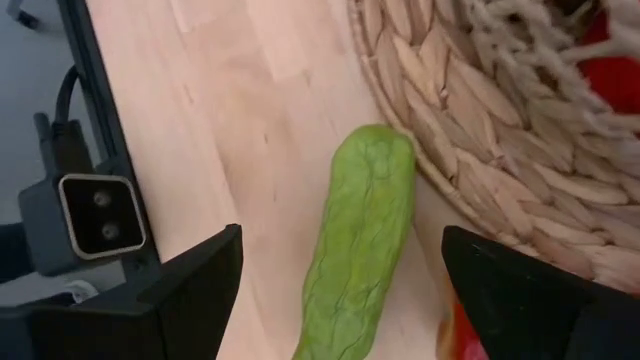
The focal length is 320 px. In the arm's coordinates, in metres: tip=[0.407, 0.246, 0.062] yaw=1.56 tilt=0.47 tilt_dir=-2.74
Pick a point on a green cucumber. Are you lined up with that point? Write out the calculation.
Green cucumber: pixel (370, 200)
Going straight down, the gripper lands at: (357, 229)
Gap right in the picture ≈ 0.006 m
Gap up in the picture ≈ 0.012 m
Picture right, in the arm's axes = (cos(yaw), sin(yaw)) = (cos(1.56), sin(1.56)) = (0.011, 1.000)
Picture up, in the arm's axes = (-sin(yaw), cos(yaw)) = (-1.000, 0.011)
Move = gap right × picture right + gap up × picture up = 0.006 × (0.011, 1.000) + 0.012 × (-1.000, 0.011) = (-0.012, 0.006) m
Goal = tip + move = (0.407, 0.246) + (-0.012, 0.006) = (0.395, 0.252) m
Distance to move = √((-0.012)² + 0.006²) = 0.013 m
Lined up (within 0.02 m)? 0.013 < 0.02, so yes
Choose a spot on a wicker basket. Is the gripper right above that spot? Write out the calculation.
Wicker basket: pixel (527, 146)
Going straight down, the gripper lands at: (357, 229)
Gap right in the picture ≈ 0.081 m
Gap up in the picture ≈ 0.038 m
Picture right, in the arm's axes = (cos(yaw), sin(yaw)) = (cos(1.56), sin(1.56)) = (0.011, 1.000)
Picture up, in the arm's axes = (-sin(yaw), cos(yaw)) = (-1.000, 0.011)
Move = gap right × picture right + gap up × picture up = 0.081 × (0.011, 1.000) + 0.038 × (-1.000, 0.011) = (-0.037, 0.081) m
Goal = tip + move = (0.407, 0.246) + (-0.037, 0.081) = (0.370, 0.327) m
Distance to move = √((-0.037)² + 0.081²) = 0.089 m
Lined up (within 0.02 m)? 0.089 ≥ 0.02, so no
